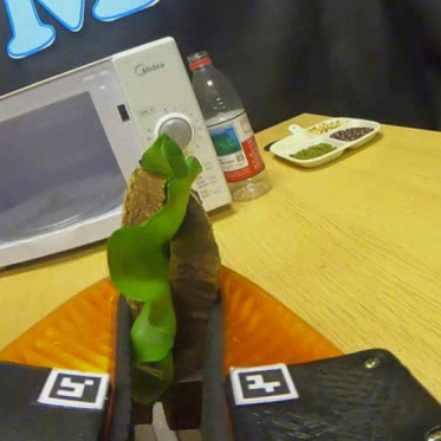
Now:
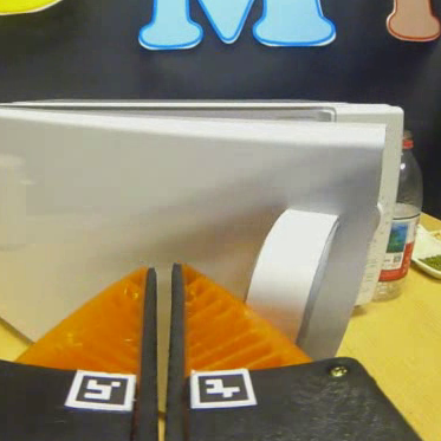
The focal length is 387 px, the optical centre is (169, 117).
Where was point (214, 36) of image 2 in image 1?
[64, 29]
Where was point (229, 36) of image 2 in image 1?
[76, 24]
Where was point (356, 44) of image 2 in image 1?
out of view
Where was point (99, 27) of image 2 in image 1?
out of view
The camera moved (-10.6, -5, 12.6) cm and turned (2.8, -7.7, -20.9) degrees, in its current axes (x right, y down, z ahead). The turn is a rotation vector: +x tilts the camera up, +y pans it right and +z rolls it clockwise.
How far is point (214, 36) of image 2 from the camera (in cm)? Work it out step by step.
Match in image 1: (64, 29)
Lens distortion: too large to triangulate
Depth ≈ 64.9 cm
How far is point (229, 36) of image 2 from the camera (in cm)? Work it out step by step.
Match in image 1: (76, 24)
Lens distortion: too large to triangulate
Depth ≈ 64.5 cm
